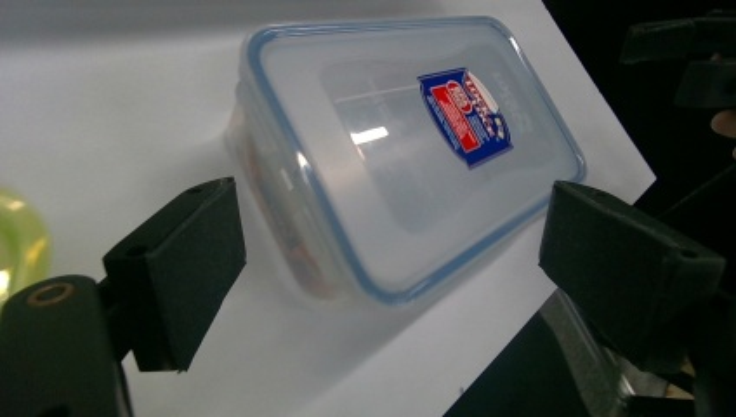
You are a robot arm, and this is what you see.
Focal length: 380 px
How much distance separates the camera from pixel (276,362)?
(1) 11.7 centimeters
(2) 17.2 centimeters
2
Which is at less depth: pixel (30,256) or pixel (256,381)?
(1) pixel (256,381)
(2) pixel (30,256)
2
Pixel (23,299) — depth?
(1) 4.4 centimeters
(2) 3.0 centimeters
(3) 6.3 centimeters
3
How much distance separates the camera from pixel (646,169)?
(1) 44.8 centimeters
(2) 25.7 centimeters
1
Find the depth of pixel (346,86).
(1) 7.2 centimeters
(2) 15.5 centimeters
(3) 3.3 centimeters
(4) 1.5 centimeters
2
dist pixel (256,381) to pixel (23,299)?
(1) 24.2 centimeters
(2) 11.9 centimeters
(3) 48.9 centimeters
2
